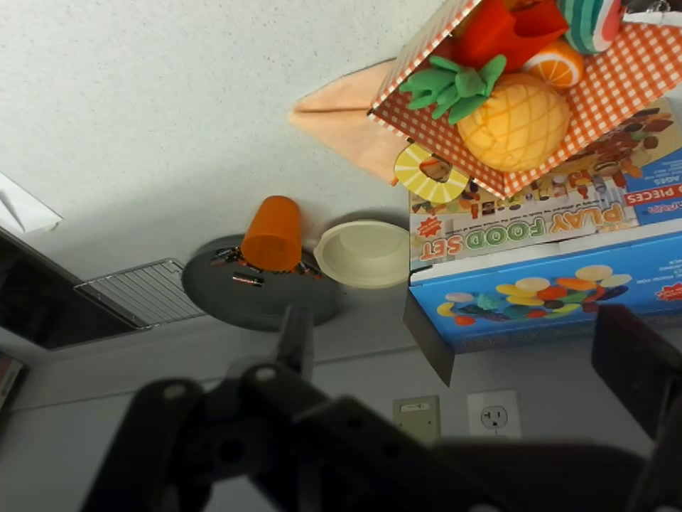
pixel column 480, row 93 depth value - 18.2 inches
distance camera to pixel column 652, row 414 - 5.1 inches
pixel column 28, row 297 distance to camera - 39.6 inches
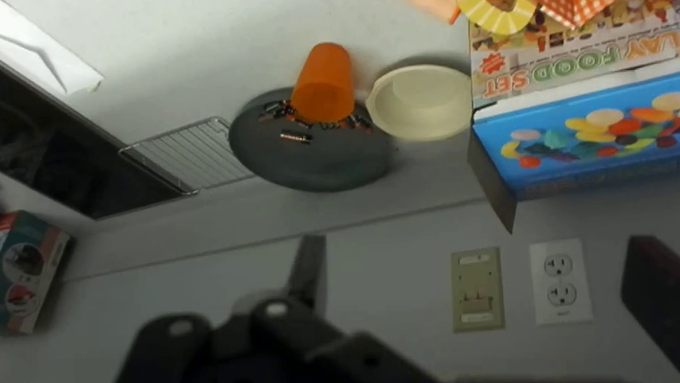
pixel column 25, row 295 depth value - 48.5 inches
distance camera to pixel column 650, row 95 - 19.1 inches
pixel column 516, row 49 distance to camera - 22.2 inches
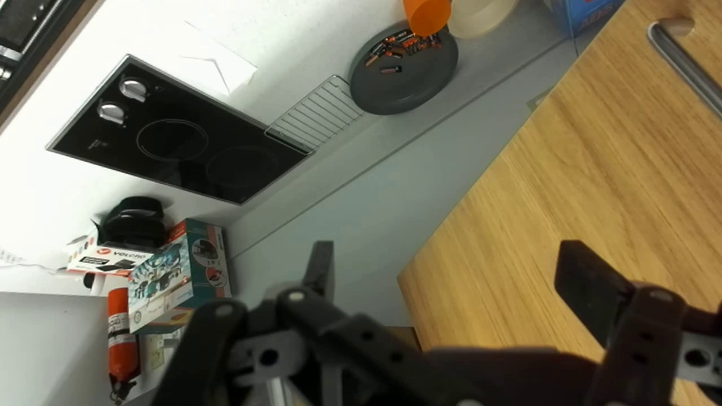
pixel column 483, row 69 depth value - 38.6 inches
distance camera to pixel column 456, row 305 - 20.3 inches
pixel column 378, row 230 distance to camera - 41.5 inches
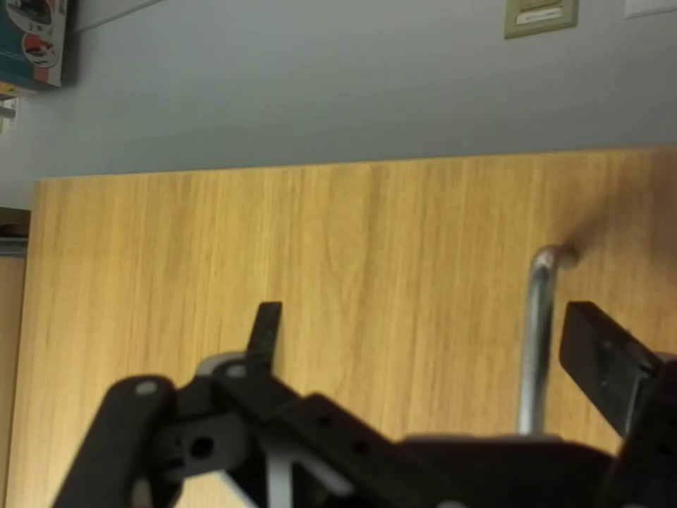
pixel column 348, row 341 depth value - 9.4 inches
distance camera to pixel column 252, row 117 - 31.7 inches
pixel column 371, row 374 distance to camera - 9.0 inches
